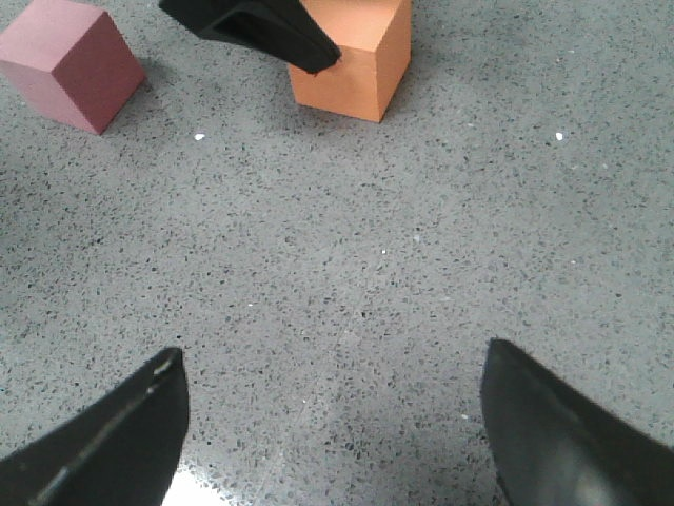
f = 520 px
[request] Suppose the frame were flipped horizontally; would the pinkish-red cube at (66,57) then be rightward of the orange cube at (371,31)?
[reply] yes
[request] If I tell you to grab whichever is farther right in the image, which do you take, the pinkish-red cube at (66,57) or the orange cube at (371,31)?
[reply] the orange cube
